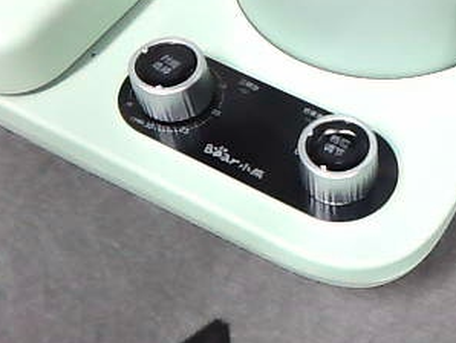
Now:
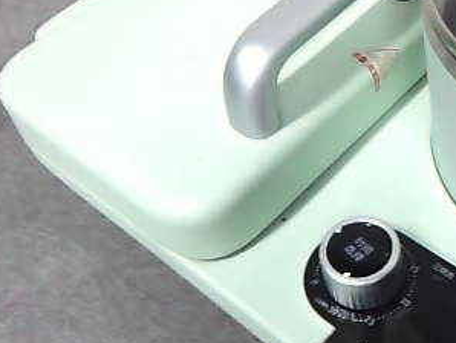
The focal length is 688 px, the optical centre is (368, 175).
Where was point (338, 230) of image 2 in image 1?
[145, 50]
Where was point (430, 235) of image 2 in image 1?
[235, 57]
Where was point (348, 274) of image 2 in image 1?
[158, 86]
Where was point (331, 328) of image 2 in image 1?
[149, 140]
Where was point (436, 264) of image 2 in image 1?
[242, 80]
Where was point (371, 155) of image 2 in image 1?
out of view
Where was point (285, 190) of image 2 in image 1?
[91, 24]
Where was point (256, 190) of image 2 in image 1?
[60, 21]
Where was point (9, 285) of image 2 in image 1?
out of view
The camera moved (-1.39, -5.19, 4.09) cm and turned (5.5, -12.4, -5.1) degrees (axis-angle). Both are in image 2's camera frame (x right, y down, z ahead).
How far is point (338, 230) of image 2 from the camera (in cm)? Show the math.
Same point in image 1: (145, 50)
Lens distortion: small
With the camera's turn undone = (145, 50) rotated by (-5.5, 12.4, 5.1) degrees = (311, 109)
Parallax in y = 109 - 230 = -121 px
Pixels from centre = 109 - 175 = -66 px
Depth = (focal length * move down - pixels from centre * move ahead) / parallax = (688 * (-5.19) - (-66) * 4.09) / (-121) = (-3570.72 - (-269.94)) / (-121) = -3300.78 / (-121) = 27.3 cm
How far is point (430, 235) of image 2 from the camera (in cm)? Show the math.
Same point in image 1: (235, 57)
Lens distortion: small
With the camera's turn undone = (235, 57) rotated by (-5.5, 12.4, 5.1) degrees = (394, 121)
Parallax in y = 121 - 235 = -114 px
Pixels from centre = 121 - 175 = -54 px
Depth = (focal length * move down - pixels from centre * move ahead) / parallax = (688 * (-5.19) - (-54) * 4.09) / (-114) = (-3570.72 - (-220.86)) / (-114) = -3349.86 / (-114) = 29.4 cm
